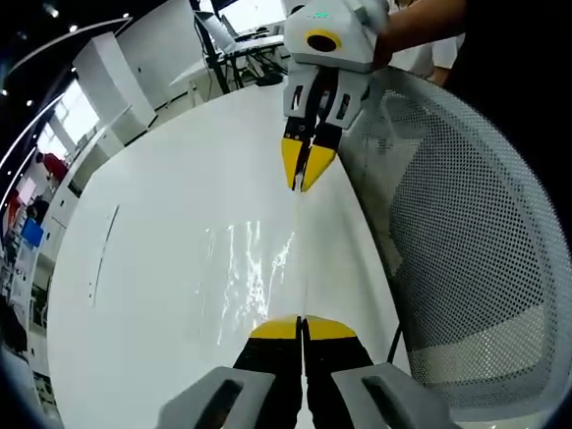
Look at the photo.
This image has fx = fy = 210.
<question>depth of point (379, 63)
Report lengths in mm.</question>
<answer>144</answer>
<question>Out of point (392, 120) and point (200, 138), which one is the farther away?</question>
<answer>point (200, 138)</answer>
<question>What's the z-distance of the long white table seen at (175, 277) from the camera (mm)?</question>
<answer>279</answer>
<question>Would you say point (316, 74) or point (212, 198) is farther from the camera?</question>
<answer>point (212, 198)</answer>
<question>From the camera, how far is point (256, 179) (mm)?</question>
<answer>350</answer>
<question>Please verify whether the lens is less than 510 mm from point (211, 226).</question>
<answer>yes</answer>
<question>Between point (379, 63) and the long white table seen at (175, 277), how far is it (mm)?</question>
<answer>379</answer>
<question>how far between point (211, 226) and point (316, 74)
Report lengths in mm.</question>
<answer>260</answer>
